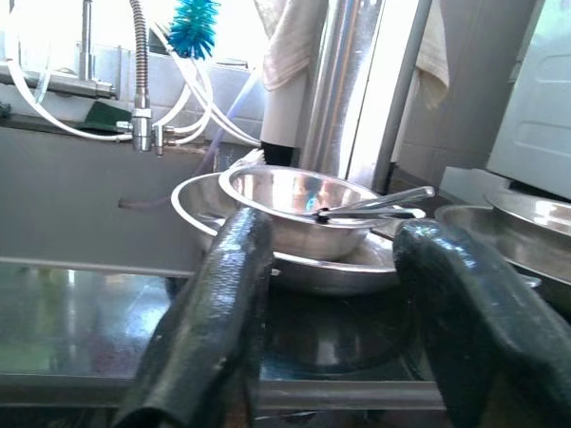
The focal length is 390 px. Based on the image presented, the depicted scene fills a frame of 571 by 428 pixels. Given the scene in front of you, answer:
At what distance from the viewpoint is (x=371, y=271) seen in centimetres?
21.2

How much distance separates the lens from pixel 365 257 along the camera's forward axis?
26.8 centimetres

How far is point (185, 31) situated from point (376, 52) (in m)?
0.23

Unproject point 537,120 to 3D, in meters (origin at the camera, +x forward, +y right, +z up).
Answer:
(0.514, 0.341, 0.128)

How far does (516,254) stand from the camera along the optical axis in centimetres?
29.8

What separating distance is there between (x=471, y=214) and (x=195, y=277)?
1.162ft

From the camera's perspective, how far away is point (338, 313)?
20.6 cm

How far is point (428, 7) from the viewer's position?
40.0 centimetres

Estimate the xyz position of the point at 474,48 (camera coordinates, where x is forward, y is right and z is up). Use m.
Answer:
(0.696, 0.348, 0.304)

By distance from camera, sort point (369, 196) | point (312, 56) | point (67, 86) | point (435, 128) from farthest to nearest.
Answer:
point (435, 128)
point (67, 86)
point (312, 56)
point (369, 196)

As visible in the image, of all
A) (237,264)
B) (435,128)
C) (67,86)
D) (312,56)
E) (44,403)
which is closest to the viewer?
(237,264)

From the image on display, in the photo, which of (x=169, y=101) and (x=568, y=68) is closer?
(x=568, y=68)

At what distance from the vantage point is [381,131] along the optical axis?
0.43 m

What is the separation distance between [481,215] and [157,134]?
0.38 metres

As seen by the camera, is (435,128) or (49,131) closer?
(49,131)

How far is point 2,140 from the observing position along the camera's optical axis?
1.786ft

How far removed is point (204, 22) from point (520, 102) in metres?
0.45

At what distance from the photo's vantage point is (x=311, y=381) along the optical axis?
0.17 m

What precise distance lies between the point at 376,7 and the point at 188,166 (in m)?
0.35

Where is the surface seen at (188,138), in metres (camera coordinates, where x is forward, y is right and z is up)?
(0.499, -0.129, 0.101)

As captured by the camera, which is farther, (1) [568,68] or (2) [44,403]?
(1) [568,68]

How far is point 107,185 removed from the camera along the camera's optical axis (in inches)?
23.35

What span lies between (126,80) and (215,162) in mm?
204
